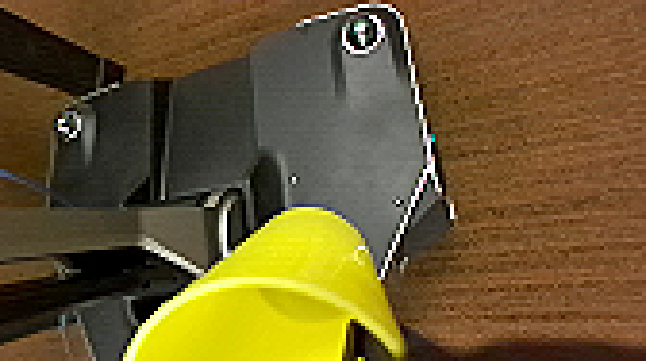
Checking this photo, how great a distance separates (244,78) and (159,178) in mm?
215

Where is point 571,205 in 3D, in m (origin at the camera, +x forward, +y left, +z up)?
(0.592, -0.424, -0.043)

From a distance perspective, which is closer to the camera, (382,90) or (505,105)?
(382,90)

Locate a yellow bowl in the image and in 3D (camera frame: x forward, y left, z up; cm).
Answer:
(278, 297), at (15.8, 2.0, -5.4)

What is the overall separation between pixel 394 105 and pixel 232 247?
26.4cm

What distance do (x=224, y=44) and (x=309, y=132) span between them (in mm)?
354

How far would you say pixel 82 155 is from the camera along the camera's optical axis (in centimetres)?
60.7

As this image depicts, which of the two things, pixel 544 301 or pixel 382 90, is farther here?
pixel 544 301

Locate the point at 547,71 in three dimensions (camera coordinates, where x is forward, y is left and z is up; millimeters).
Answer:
(596, -388, 189)

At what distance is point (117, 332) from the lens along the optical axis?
20.35 inches

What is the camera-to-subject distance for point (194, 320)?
0.386 feet

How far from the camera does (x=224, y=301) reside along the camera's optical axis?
0.435 ft

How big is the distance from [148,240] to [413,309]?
18.54 inches

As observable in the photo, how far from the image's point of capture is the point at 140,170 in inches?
21.95

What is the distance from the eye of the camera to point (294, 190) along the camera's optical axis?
18.14 inches

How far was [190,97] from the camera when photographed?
610 millimetres

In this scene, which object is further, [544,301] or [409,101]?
[544,301]

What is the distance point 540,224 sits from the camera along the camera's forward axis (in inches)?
23.25
